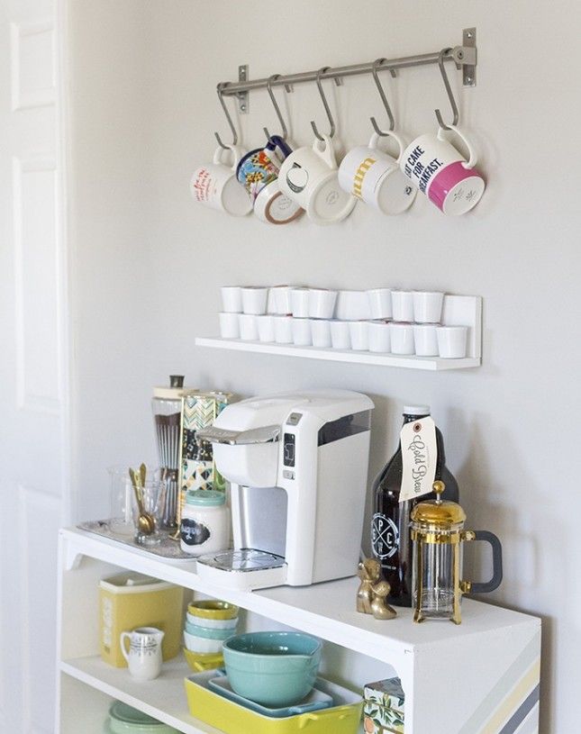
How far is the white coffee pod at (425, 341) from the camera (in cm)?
181.4
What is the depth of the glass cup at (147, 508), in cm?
227.3
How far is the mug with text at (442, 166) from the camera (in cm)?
178.0
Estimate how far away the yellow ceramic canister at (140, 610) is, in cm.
237.9
